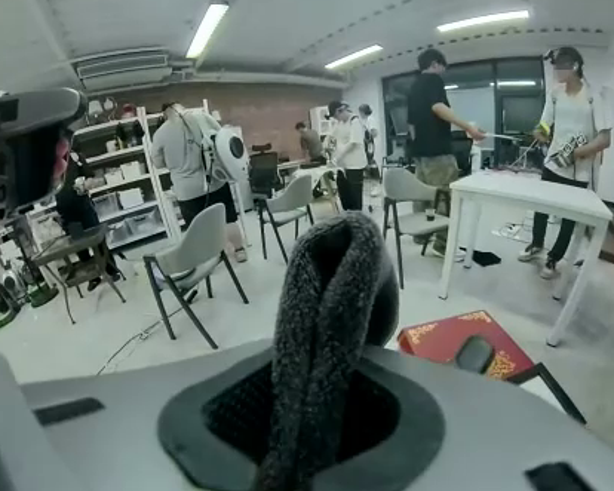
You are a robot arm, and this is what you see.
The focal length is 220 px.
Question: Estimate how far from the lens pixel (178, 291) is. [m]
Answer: It's 1.066 m away.

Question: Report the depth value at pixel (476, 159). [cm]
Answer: 327.3 cm.

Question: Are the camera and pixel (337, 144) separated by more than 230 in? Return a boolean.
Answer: false

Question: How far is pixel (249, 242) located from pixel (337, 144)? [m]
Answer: Approximately 1.639 m.

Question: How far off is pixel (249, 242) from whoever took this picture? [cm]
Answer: Depth: 265.3 cm.

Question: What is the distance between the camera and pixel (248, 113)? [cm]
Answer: Roughly 397.1 cm from the viewpoint.

